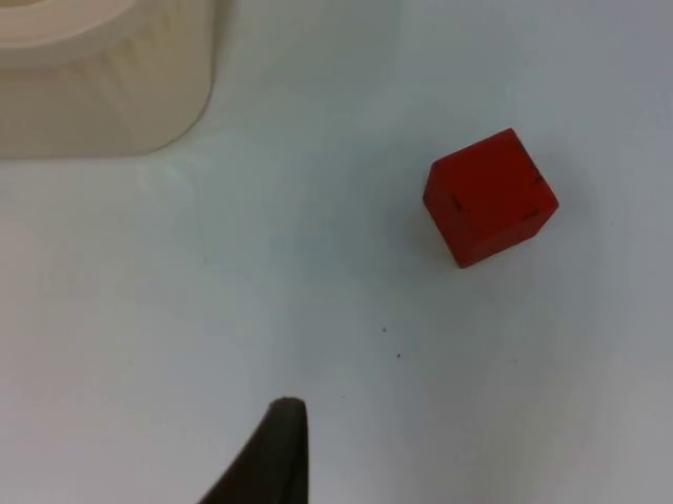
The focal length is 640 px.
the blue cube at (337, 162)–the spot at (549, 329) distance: blue cube not visible
